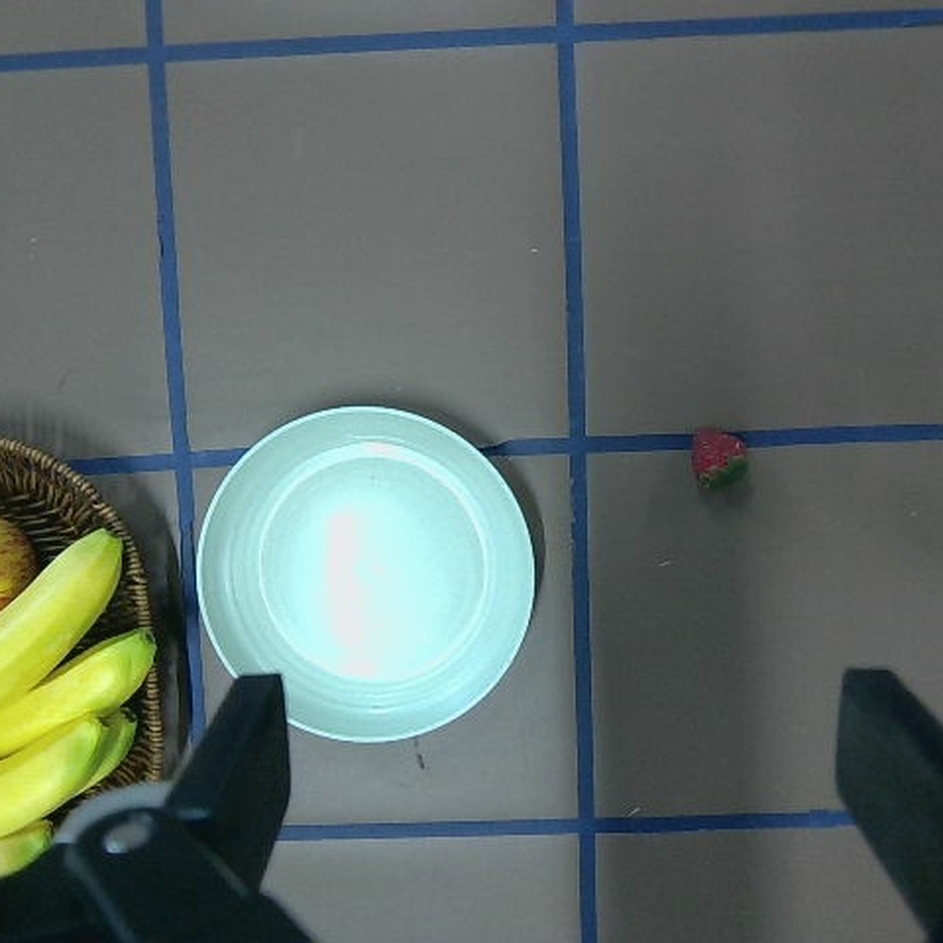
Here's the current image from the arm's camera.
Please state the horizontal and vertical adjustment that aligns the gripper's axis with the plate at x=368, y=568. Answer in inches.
3.8 left / 4.0 down
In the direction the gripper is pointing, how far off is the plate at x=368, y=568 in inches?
14.8
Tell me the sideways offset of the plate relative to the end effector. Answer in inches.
3.8 left
